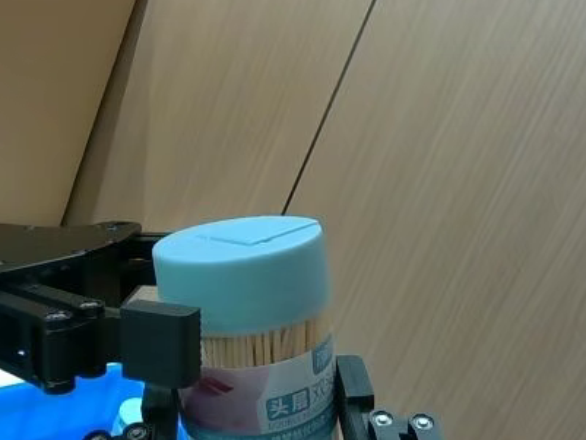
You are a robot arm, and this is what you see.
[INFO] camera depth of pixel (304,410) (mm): 142
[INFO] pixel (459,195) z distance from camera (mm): 588
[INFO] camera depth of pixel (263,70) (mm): 712
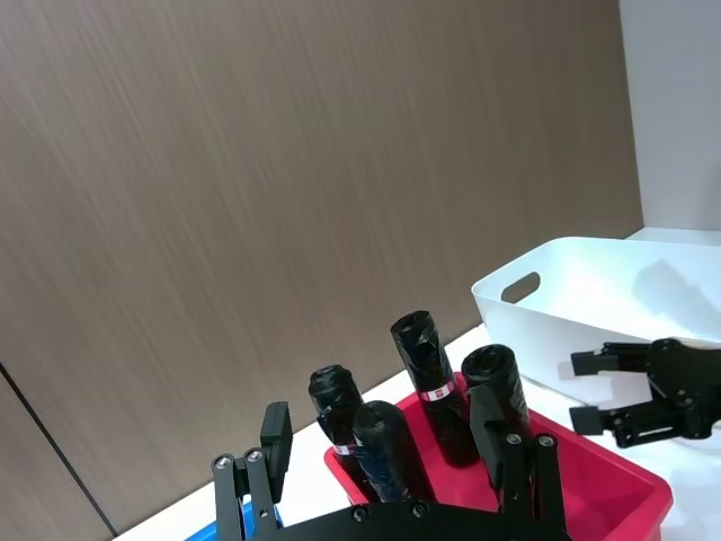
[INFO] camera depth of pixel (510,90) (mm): 664
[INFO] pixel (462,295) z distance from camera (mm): 683
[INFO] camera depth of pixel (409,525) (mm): 125
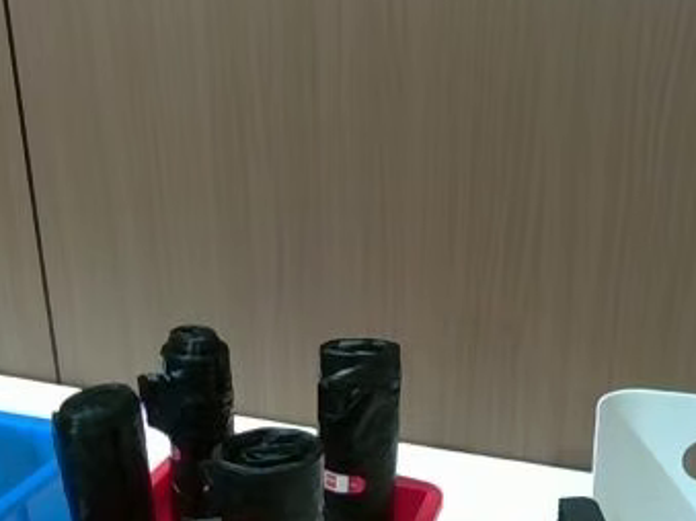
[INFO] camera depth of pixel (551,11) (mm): 532
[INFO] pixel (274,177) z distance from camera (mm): 630
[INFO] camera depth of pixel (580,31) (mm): 530
